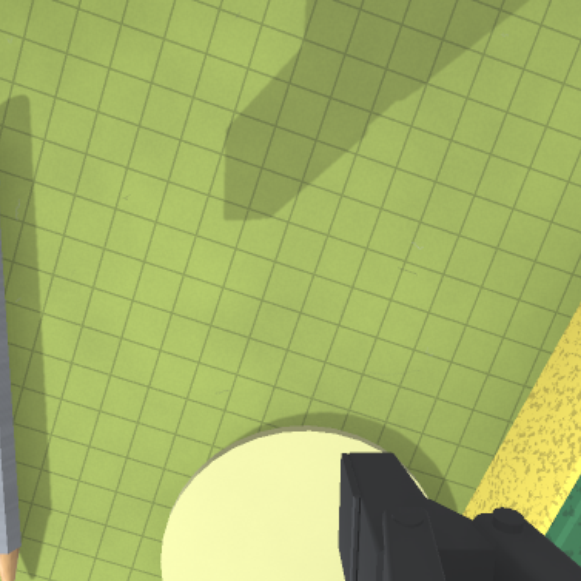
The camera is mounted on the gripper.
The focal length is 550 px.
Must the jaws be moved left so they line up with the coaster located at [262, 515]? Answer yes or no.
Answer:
no
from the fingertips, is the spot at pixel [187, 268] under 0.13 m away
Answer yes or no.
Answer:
yes
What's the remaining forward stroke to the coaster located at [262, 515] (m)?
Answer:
0.049 m in the pointing direction.
